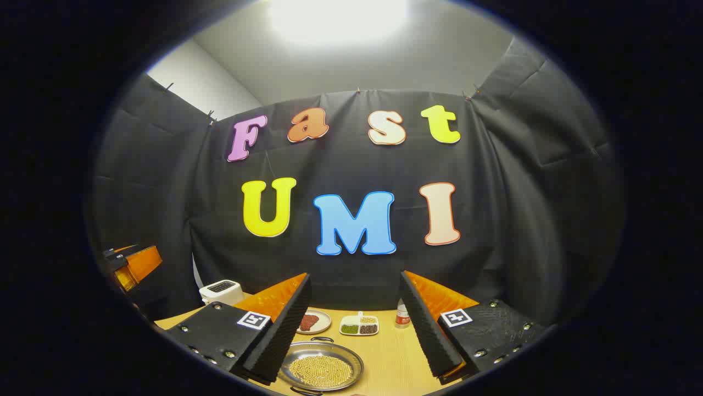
[INFO] farther of pixel 334,202 and the small bottle at 403,314: pixel 334,202
[INFO] the white toaster at 221,290 depth: 50.0 cm
[INFO] pixel 393,208 camera distance: 71.0 cm
[INFO] distance between pixel 426,203 and the small bottle at 403,314: 52.1 cm
[INFO] pixel 426,203 camera depth: 69.6 cm
[INFO] distance camera to pixel 383,227: 70.7 cm
[INFO] 3D dist pixel 373,269 to the white toaster at 221,290: 68.4 cm
